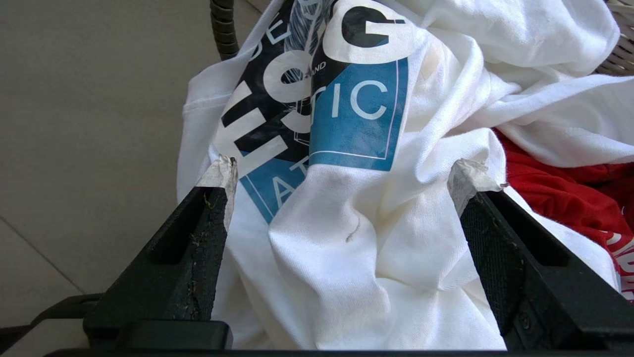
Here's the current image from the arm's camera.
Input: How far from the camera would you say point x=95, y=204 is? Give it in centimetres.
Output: ~55.1 cm
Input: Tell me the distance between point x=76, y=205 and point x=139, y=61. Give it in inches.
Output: ~10.7 in
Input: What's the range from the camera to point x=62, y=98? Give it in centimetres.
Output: ~55.0 cm
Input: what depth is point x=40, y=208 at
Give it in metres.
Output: ~0.566 m
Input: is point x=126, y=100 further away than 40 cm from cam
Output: yes
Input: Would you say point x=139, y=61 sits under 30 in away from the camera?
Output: yes
